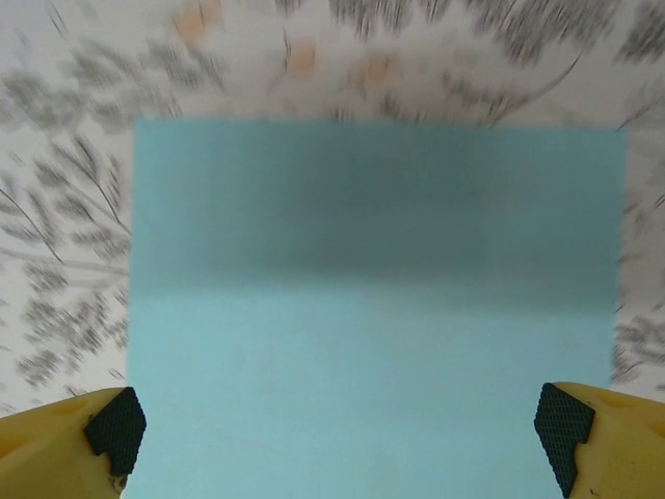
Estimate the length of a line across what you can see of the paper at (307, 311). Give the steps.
Actual size ≈ 18.9 cm
Endpoints: (130, 308), (612, 318)
Size in pixels = sqrt((612 - 130)^2 + (318 - 308)^2) = 482 px
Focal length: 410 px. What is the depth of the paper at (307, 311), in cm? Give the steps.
Depth = focal length * actual size / size in pixels = 410 * 18.9 / 482 = 16.1 cm
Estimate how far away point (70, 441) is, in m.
0.070
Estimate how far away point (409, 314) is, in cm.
15.7
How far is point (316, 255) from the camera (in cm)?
15.9
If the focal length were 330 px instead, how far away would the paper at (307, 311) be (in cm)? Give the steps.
Depth = focal length * actual size / size in pixels = 330 * 18.9 / 482 = 12.9 cm
